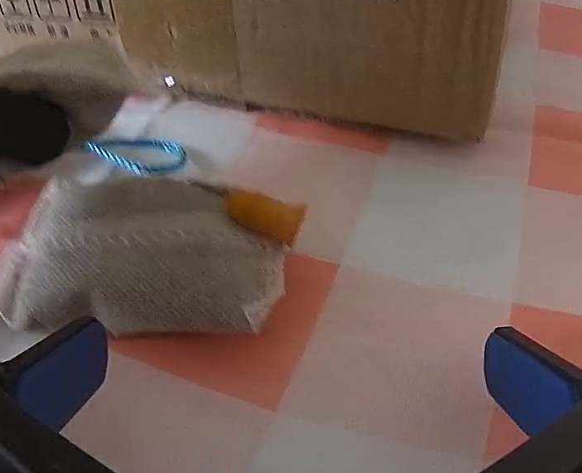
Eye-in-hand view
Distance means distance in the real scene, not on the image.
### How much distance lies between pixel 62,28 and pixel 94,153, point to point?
2.6 inches

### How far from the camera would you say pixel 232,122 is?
9.7 inches

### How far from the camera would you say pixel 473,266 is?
7.5 inches

